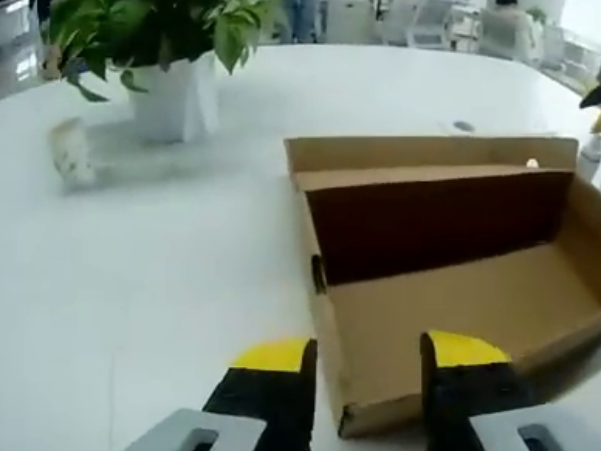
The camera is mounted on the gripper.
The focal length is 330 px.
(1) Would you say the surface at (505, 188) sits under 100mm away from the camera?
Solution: No.
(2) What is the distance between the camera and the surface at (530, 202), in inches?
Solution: The camera is 10in from the surface at (530, 202).
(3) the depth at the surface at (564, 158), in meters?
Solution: The camera is 0.27m from the surface at (564, 158).
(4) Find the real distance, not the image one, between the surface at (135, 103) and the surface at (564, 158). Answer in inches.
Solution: My estimate is 22in.
